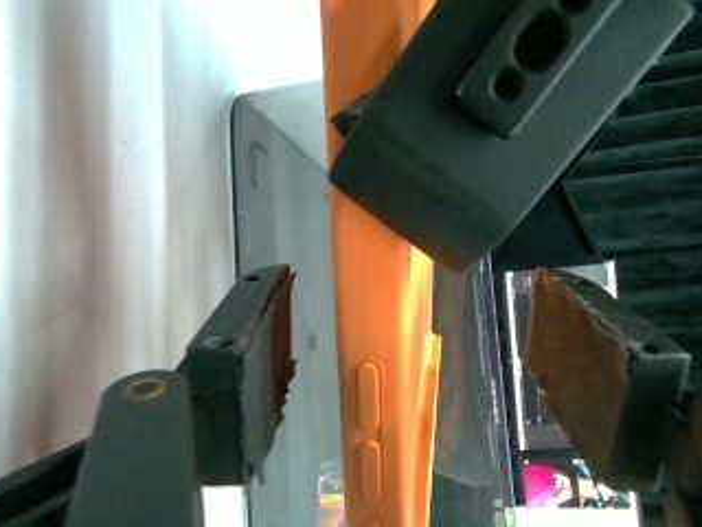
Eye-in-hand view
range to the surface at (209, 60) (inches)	7.4
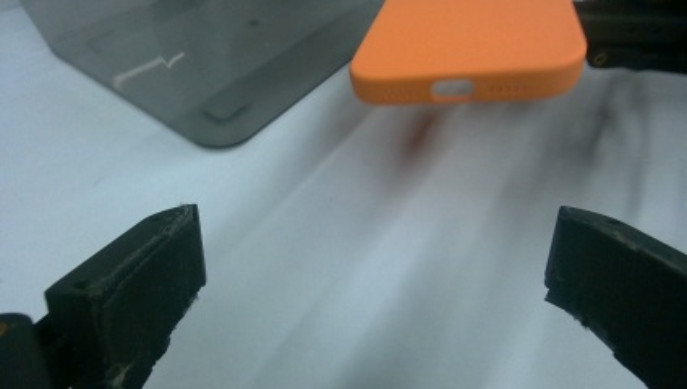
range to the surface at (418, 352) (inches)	5.4
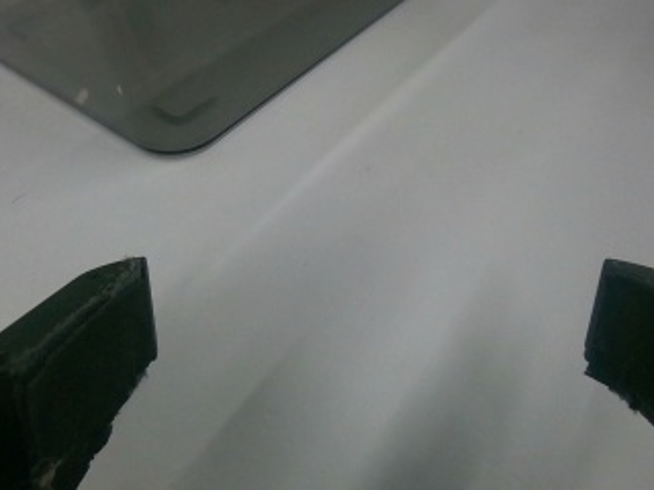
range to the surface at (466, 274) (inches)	6.0
